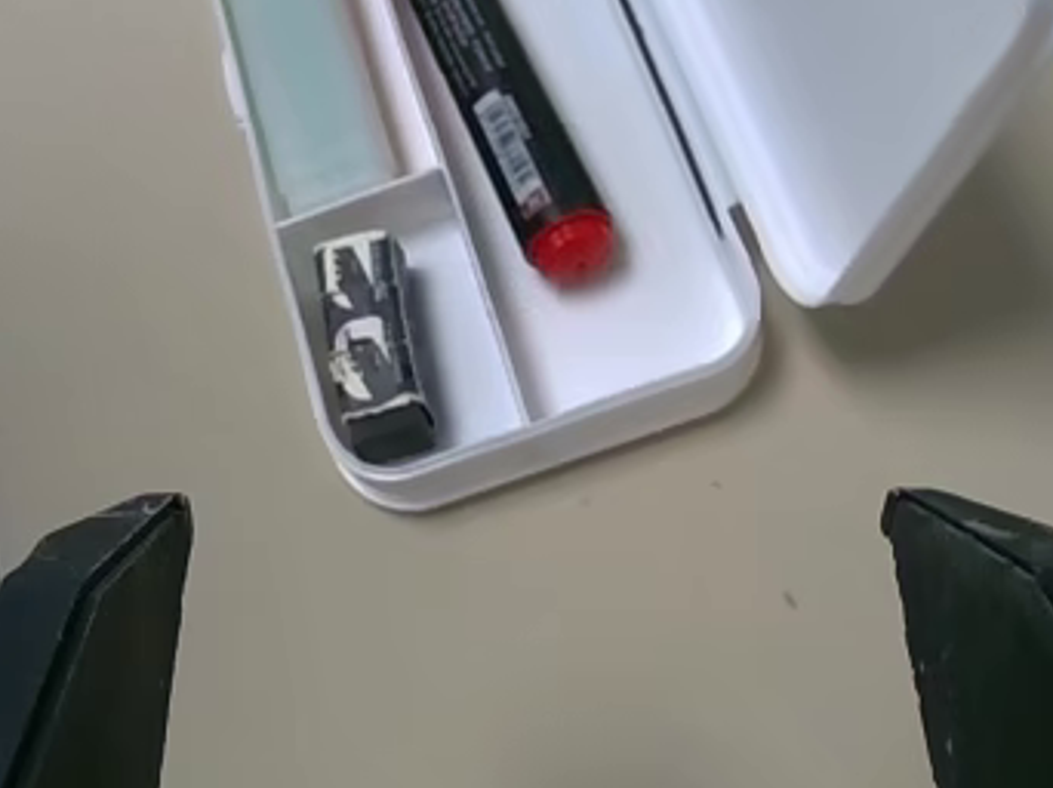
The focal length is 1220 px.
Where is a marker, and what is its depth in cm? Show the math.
Pixel: (475, 38)
Edge pixels: (444, 72), (516, 36)
Size in pixels = sqrt((516 - 444)^2 + (72 - 36)^2) = 80 px
Real size: about 1.6 cm
Depth = focal length * real size / size in pixels = 1220 * 1.6 / 80 = 24.4 cm
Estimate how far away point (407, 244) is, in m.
0.253
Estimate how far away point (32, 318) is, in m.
0.270
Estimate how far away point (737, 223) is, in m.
0.234
